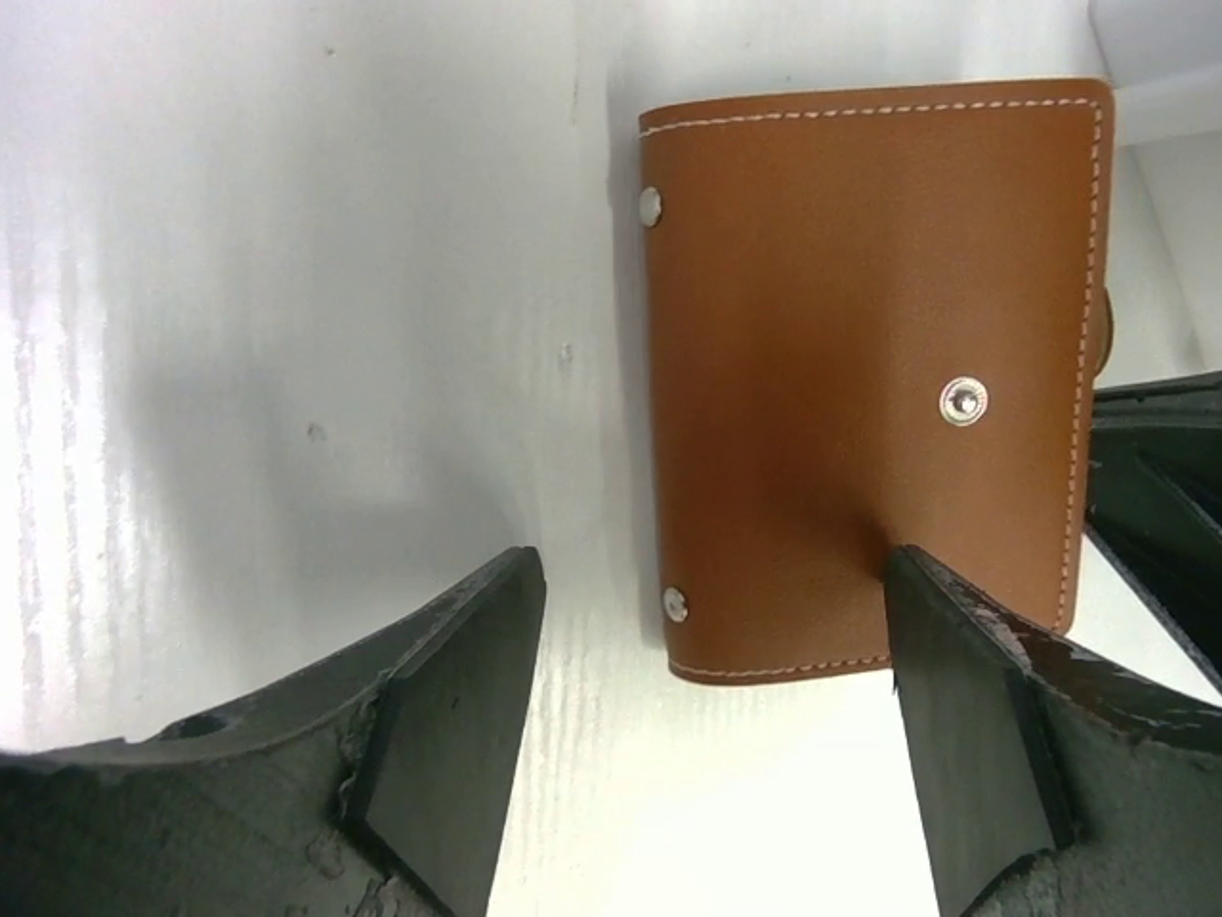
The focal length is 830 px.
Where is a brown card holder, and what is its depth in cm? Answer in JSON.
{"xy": [875, 218], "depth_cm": 13.8}
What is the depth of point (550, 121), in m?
0.142
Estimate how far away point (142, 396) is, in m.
0.119
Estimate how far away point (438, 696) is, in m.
0.093
